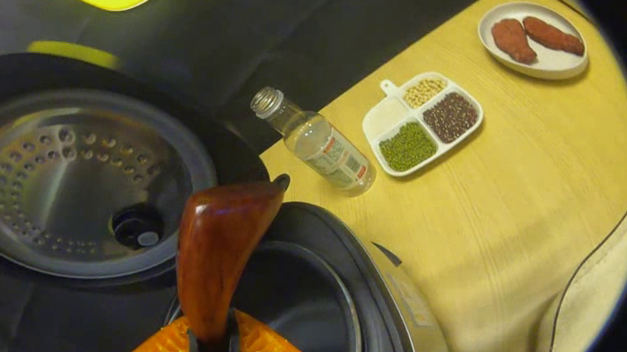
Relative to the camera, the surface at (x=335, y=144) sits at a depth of 34.9 cm.
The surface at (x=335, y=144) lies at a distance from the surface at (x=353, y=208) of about 10.7 cm.
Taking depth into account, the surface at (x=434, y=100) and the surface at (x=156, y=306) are 85.9 cm apart.
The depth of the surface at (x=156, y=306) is 65.3 cm.
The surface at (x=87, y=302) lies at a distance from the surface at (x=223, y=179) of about 72.3 cm.
